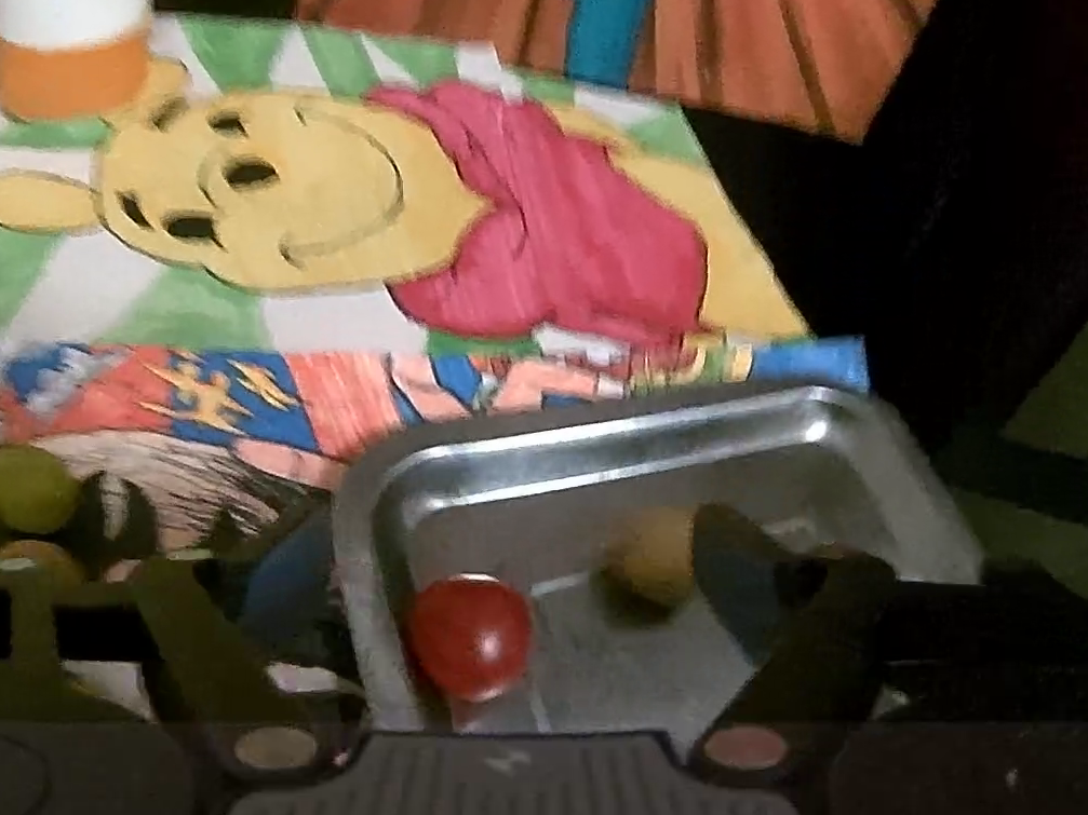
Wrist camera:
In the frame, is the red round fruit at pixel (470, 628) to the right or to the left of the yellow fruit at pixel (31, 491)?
Right.

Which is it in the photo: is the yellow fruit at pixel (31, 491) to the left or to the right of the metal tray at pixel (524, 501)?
Left.

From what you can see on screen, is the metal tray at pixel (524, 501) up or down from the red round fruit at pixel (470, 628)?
Up.

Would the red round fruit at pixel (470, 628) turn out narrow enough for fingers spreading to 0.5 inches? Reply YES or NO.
NO.

